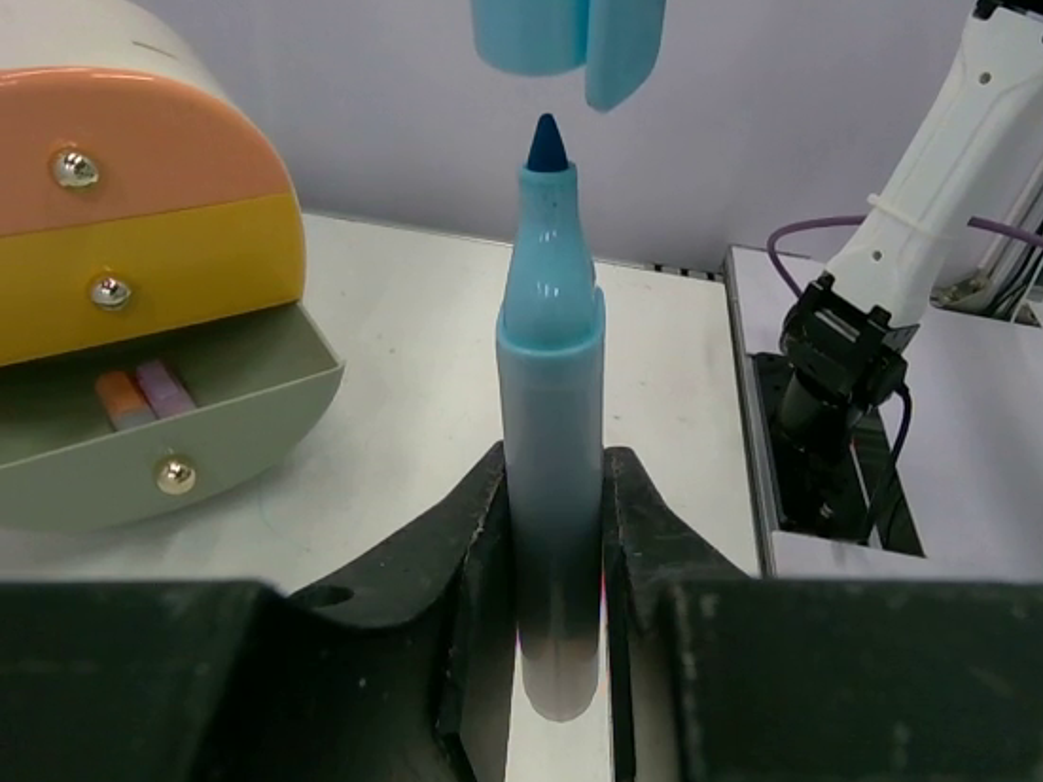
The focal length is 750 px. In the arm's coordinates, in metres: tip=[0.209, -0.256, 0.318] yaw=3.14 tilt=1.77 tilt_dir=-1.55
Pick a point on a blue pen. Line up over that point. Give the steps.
Blue pen: at (553, 309)
Spot straight below the gripper: below the picture
Offset right in the picture ~ -0.007 m
Offset up in the picture ~ -0.025 m (as if seen from straight overhead; perspective puts the point's pixel above the landing spot)
Picture right, in the arm's axes = (cos(yaw), sin(yaw)) = (cos(3.14), sin(3.14)) = (-1.000, 0.002)
Picture up, in the arm's axes = (-sin(yaw), cos(yaw)) = (-0.002, -1.000)
Move = offset right * picture right + offset up * picture up = -0.007 * (-1.000, 0.002) + (-0.025) * (-0.002, -1.000) = (0.007, 0.025) m
Target = tip + move = (0.209, -0.256) + (0.007, 0.025) = (0.216, -0.231) m
Length of the move = sqrt(0.007**2 + 0.025**2) = 0.026 m
Already lined up (within 0.02 m)? 0.026 >= 0.02, so no
